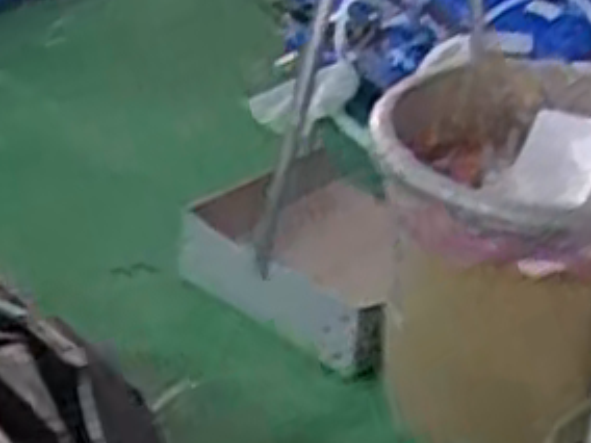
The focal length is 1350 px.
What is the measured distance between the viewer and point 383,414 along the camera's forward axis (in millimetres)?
1318

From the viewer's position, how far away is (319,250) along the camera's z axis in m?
1.481

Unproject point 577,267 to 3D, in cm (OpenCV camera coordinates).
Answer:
(22.2, 3.7, 111.2)

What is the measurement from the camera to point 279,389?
133.7 cm

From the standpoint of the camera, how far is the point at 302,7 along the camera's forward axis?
80.04 inches

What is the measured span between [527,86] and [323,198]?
0.293 metres

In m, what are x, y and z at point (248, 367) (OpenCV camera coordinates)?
(-0.047, 0.145, 1.346)

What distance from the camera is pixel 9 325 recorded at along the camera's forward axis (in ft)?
3.193

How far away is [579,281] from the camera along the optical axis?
3.757 feet

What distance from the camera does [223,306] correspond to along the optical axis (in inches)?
54.67

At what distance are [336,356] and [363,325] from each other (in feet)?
0.204

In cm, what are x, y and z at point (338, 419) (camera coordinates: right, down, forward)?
(4.0, 19.0, 131.3)

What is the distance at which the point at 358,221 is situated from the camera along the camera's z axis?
1524 millimetres

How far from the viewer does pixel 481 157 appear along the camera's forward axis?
4.251 ft
